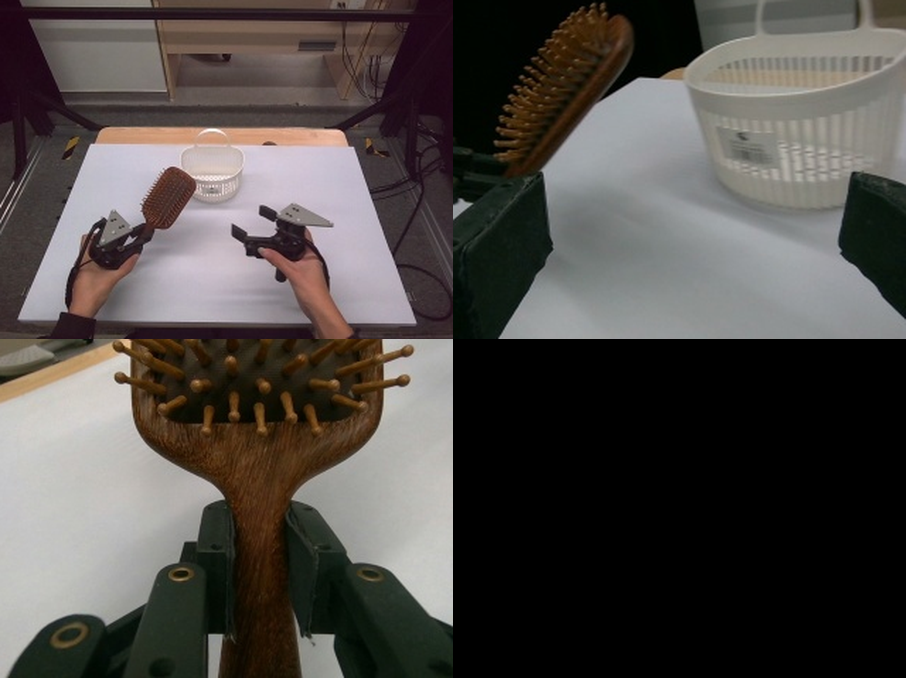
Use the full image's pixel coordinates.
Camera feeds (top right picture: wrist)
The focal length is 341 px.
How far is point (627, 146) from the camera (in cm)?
42.7
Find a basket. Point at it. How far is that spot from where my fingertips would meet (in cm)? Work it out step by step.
Where the fingertips would meet: at (689, 185), depth ≈ 11.2 cm
Basket: at (802, 119), depth ≈ 20.6 cm
Ahead = object depth - fingertip depth = 20.6 - 11.2 = 9.4 cm
Right of the fingertips ≈ 7.6 cm
Down from the fingertips ≈ -3.4 cm
Straight-line distance = √(ahead² + right² + down²) = √(9.4² + 7.6² + (-3.4)²) = 12.6 cm
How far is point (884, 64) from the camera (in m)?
0.239
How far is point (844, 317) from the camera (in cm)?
18.3
